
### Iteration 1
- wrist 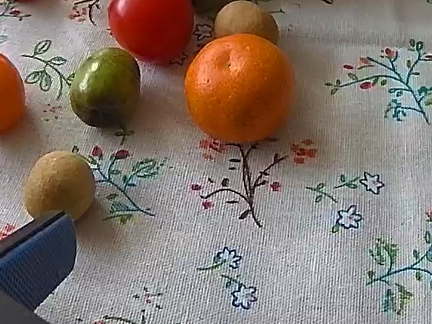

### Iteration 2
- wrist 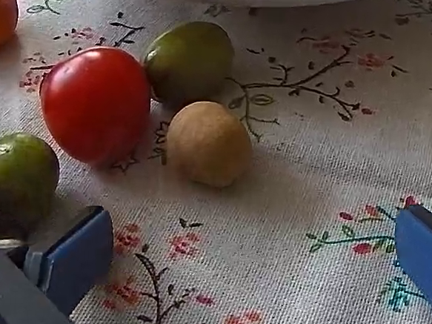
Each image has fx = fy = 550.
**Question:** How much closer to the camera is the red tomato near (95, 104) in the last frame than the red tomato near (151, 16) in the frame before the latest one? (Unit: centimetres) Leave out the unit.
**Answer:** 5.8

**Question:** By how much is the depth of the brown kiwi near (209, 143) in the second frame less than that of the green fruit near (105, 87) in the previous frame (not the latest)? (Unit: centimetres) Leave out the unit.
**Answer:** 4.2

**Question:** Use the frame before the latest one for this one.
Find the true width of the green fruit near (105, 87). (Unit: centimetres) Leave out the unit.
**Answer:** 2.8

